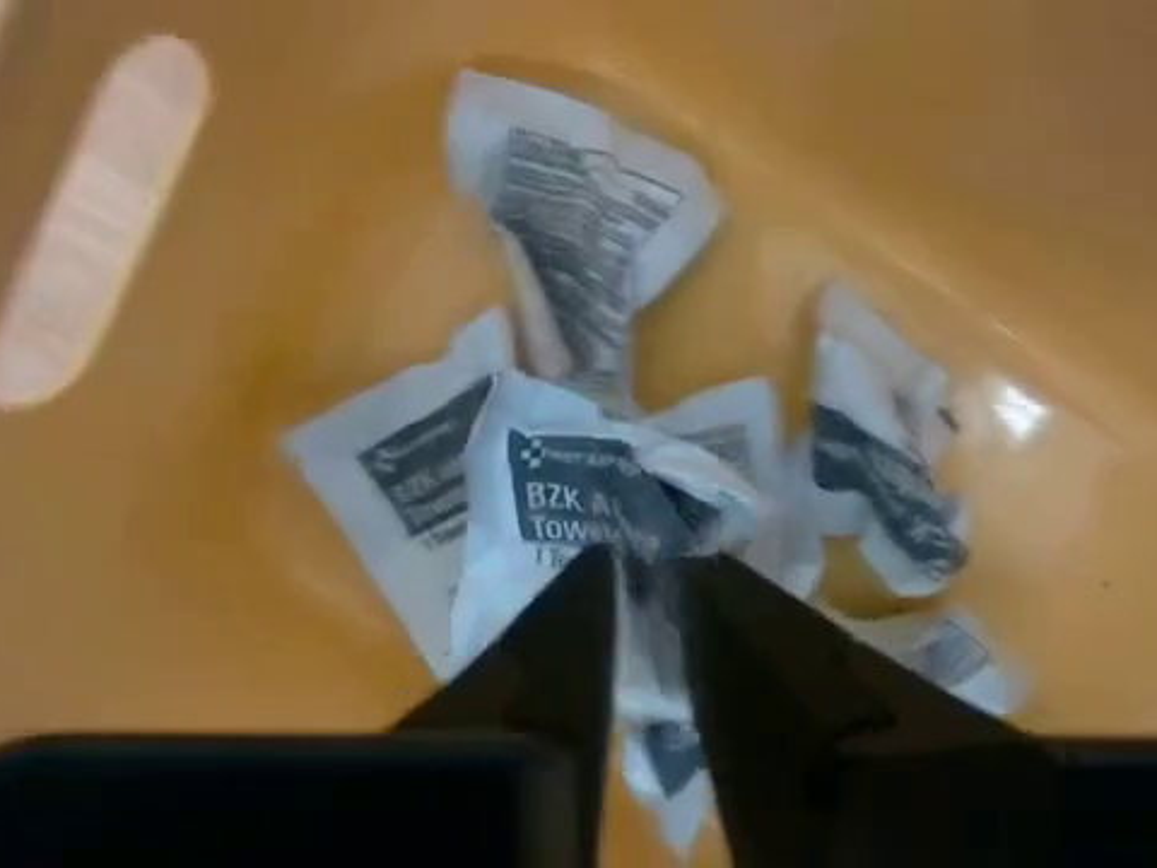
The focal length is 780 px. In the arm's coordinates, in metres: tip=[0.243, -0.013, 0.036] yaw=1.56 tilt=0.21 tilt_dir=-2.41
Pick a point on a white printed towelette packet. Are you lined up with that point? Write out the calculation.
White printed towelette packet: pixel (601, 493)
Going straight down, the gripper lands at: (650, 527)
Error right in the image ≈ -0.009 m
Error up in the image ≈ 0.006 m
Image right, in the arm's axes = (cos(yaw), sin(yaw)) = (cos(1.56), sin(1.56)) = (0.011, 1.000)
Image up, in the arm's axes = (-sin(yaw), cos(yaw)) = (-1.000, 0.011)
Move = error right · image right + error up · image up = -0.009 · (0.011, 1.000) + 0.006 · (-1.000, 0.011) = (-0.006, -0.009) m
Target = tip + move = (0.243, -0.013) + (-0.006, -0.009) = (0.237, -0.022) m
Distance to move = √((-0.006)² + (-0.009)²) = 0.011 m
Lined up (within 0.02 m)? 0.011 < 0.02, so yes
